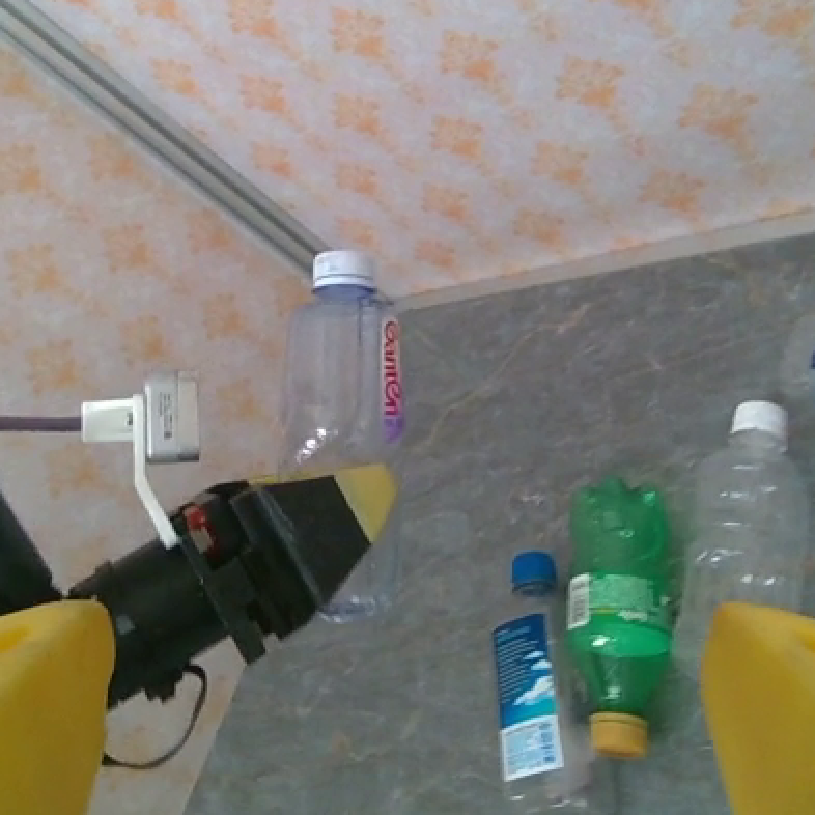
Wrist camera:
**Question:** Would a gripper starting at the left edge of the image have more or less risk of hitting the green bottle @ [616, 637] than one at the right edge? Return JSON.
**Answer:** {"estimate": "less"}

**Question:** Could the gripper sweep through the whole left half of the photo and hit the green bottle @ [616, 637]? Return JSON.
**Answer:** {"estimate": "no"}

**Question:** Moving the blue cap @ [534, 569] away from the photo's centre by pushing: which side is the pusher on, left or right? Return JSON.
**Answer:** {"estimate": "left"}

